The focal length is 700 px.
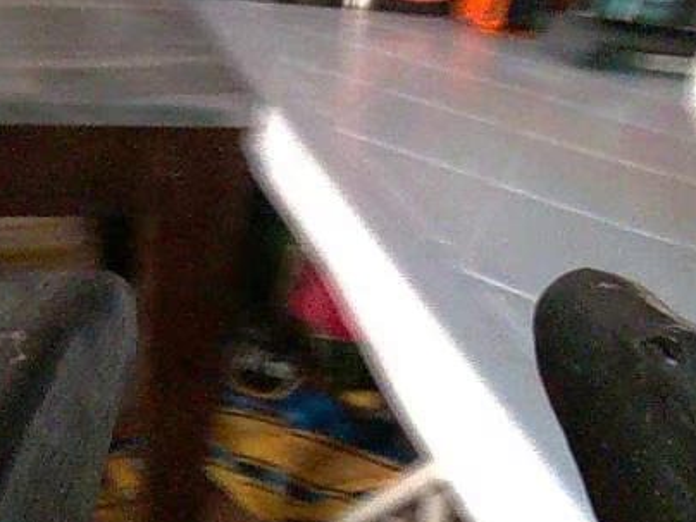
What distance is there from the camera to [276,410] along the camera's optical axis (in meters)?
0.870

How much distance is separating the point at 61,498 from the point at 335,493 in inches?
31.20

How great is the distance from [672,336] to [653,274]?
26.2 centimetres

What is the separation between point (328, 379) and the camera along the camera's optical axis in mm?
910

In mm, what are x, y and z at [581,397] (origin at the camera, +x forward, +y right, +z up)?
(92, 29, -17)

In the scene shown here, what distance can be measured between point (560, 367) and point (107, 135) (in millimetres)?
355

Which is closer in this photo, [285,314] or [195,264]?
[195,264]

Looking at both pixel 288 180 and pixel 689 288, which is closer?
pixel 689 288

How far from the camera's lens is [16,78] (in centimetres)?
39.7

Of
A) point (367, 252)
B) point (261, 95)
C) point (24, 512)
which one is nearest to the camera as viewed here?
point (24, 512)

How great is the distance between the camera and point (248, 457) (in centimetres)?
84.8

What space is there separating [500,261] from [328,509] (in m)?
0.601

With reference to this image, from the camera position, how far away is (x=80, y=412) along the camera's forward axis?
76 mm

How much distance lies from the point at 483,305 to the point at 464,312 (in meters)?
0.010

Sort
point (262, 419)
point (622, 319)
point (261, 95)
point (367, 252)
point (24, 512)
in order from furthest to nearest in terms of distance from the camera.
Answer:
point (262, 419)
point (261, 95)
point (367, 252)
point (622, 319)
point (24, 512)

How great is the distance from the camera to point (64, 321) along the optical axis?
7.7 centimetres

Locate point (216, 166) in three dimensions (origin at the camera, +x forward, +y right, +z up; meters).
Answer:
(0.439, -0.083, 0.059)

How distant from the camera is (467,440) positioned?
9.14 inches

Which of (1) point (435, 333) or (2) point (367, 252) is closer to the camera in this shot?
(1) point (435, 333)

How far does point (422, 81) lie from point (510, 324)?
0.311 metres

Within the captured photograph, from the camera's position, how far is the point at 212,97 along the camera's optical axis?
42.0 cm

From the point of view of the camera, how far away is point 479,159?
41.1 centimetres

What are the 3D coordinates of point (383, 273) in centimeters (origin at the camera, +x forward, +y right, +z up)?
(29.8, 1.4, -0.5)
